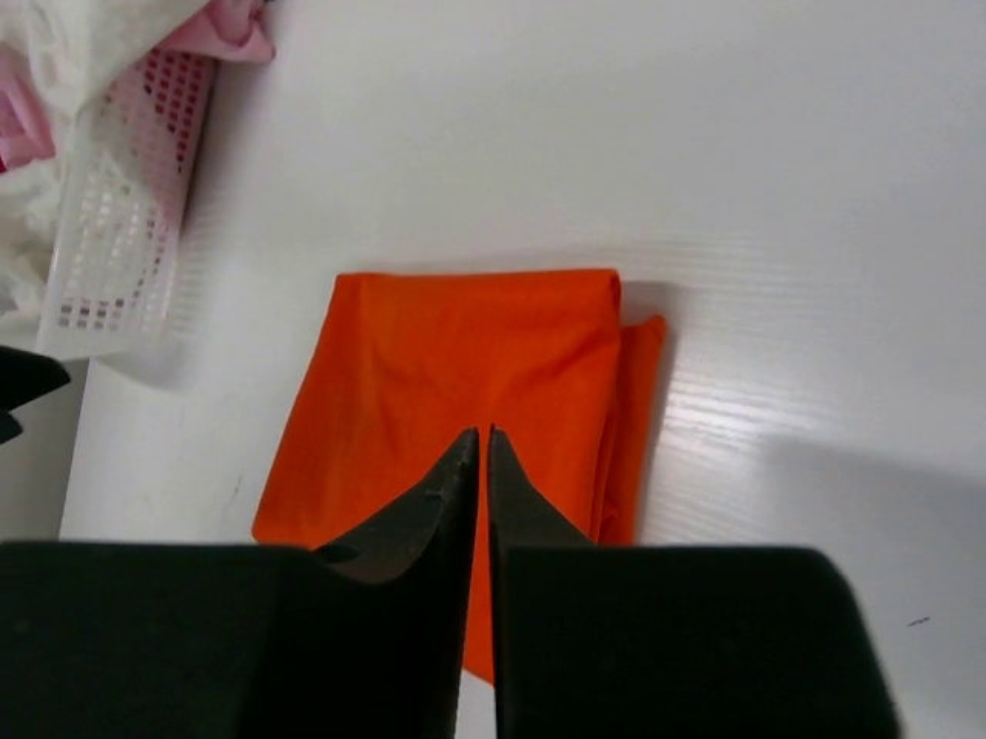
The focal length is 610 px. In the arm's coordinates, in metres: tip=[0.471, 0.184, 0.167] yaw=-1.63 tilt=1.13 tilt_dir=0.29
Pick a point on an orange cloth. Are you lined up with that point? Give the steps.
Orange cloth: at (422, 357)
Where the gripper would land if it went straight down: (693, 448)
Gap right in the image ≈ -0.142 m
Gap up in the image ≈ 0.050 m
Image right, in the arm's axes = (cos(yaw), sin(yaw)) = (cos(-1.63), sin(-1.63)) = (-0.059, -0.998)
Image up, in the arm's axes = (-sin(yaw), cos(yaw)) = (0.998, -0.059)
Move = gap right × image right + gap up × image up = -0.142 × (-0.059, -0.998) + 0.050 × (0.998, -0.059) = (0.058, 0.139) m
Target = tip + move = (0.471, 0.184) + (0.058, 0.139) = (0.529, 0.323) m
Distance to move = √(0.058² + 0.139²) = 0.151 m
Lined up (within 0.02 m)? 0.151 ≥ 0.02, so no
